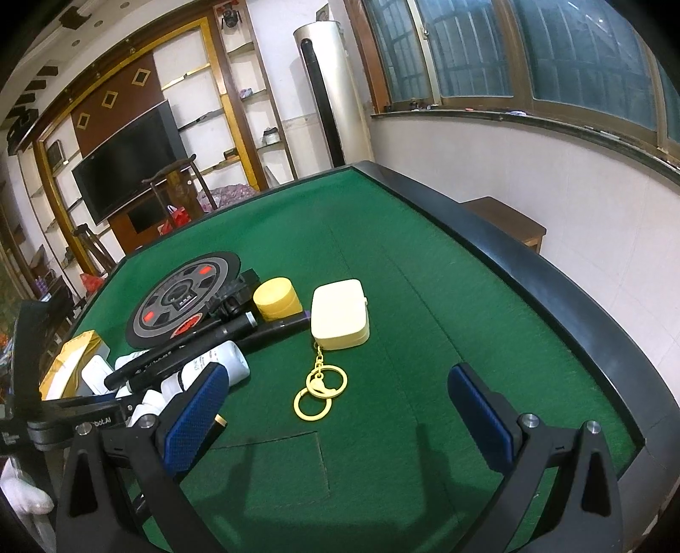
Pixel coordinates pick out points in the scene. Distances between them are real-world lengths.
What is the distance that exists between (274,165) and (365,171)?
5.673 ft

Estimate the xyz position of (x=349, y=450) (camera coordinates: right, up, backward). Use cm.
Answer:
(0.6, -9.8, -13.5)

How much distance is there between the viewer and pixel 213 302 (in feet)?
0.711

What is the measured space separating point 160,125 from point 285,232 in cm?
209.1

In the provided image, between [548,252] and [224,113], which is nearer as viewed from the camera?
[548,252]

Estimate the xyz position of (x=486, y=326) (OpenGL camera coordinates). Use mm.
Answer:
(114, -31, -179)

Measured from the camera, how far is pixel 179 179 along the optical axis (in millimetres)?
1290

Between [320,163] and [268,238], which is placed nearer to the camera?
[268,238]

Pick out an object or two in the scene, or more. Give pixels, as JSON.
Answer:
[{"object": "key ring", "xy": [319, 394]}]

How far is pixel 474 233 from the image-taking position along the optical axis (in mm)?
269

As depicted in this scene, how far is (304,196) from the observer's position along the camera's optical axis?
1.819ft

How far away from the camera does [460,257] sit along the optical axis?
10.00 inches

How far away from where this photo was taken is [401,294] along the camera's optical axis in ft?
0.764

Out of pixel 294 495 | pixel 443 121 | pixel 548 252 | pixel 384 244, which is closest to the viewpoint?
pixel 294 495

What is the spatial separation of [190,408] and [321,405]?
10.8cm

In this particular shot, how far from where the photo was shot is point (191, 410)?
72 mm

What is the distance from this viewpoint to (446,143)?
1123 millimetres

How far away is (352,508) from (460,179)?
1.359 metres
